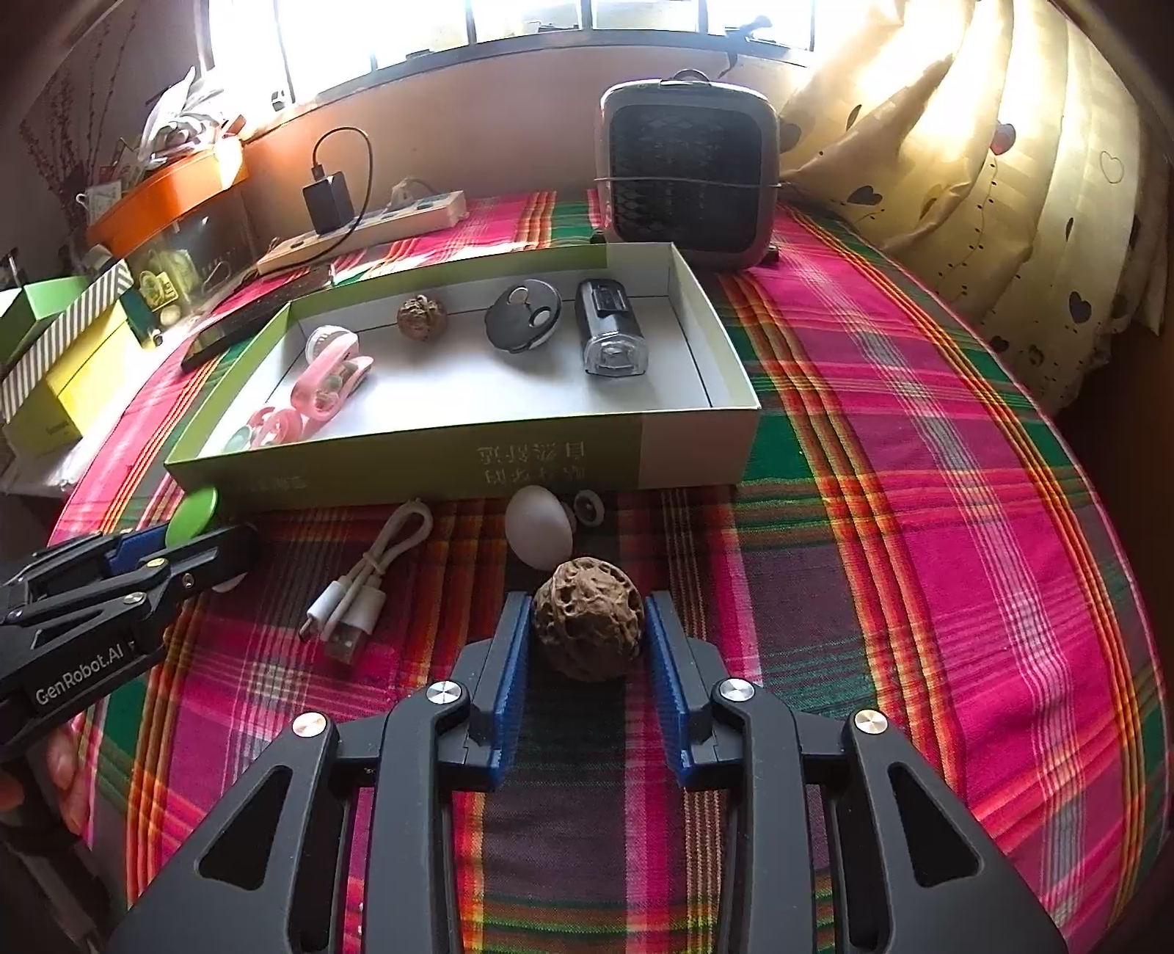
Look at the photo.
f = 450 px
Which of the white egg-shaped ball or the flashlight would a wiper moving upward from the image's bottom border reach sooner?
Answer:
the white egg-shaped ball
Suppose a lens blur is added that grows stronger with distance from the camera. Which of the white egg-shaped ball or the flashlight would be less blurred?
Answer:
the white egg-shaped ball
